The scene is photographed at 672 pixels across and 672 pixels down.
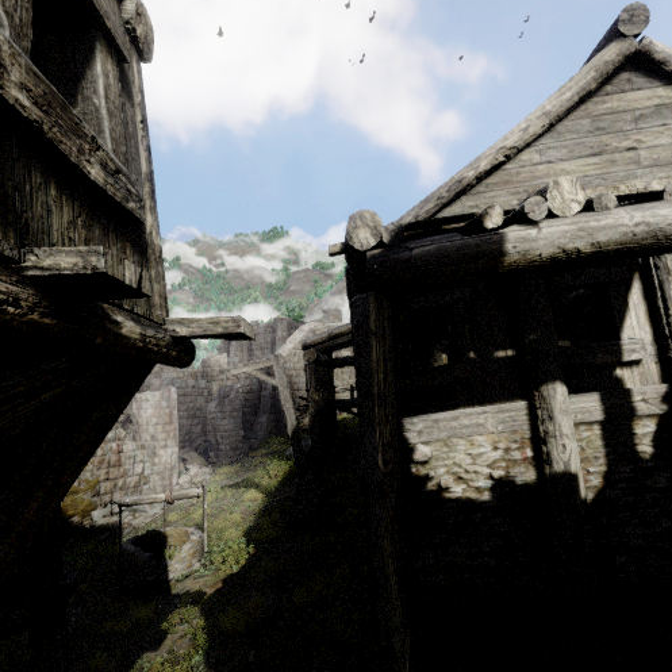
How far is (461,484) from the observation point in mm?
6398

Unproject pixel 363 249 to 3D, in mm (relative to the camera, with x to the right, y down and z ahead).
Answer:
(293, -933, 4873)

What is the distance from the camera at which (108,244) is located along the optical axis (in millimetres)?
2869

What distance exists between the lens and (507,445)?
6401 millimetres

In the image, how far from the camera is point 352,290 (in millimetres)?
6955

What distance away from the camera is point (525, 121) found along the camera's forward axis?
7.11 metres

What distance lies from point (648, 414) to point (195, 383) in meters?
25.5

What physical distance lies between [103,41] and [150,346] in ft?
6.92

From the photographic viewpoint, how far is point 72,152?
241cm

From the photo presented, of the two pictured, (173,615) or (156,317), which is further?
(173,615)

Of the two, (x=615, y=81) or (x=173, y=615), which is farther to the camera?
(x=173, y=615)

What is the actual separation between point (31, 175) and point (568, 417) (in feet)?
21.5

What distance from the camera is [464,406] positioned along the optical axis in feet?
21.6

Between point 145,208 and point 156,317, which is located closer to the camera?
point 156,317

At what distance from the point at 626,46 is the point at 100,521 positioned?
60.5 feet

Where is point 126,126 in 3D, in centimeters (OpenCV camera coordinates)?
(-158, -156, 338)

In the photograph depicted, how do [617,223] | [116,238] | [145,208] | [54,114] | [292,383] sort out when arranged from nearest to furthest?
[54,114]
[116,238]
[145,208]
[617,223]
[292,383]

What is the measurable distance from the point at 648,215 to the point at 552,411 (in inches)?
109

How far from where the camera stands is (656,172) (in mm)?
7098

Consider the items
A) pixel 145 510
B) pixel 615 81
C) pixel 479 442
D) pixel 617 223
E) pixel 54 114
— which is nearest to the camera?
pixel 54 114

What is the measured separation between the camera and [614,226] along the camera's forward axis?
4.67 meters

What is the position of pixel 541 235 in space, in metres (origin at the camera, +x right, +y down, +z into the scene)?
(2.18, -1.04, 4.70)

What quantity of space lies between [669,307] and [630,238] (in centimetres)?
260
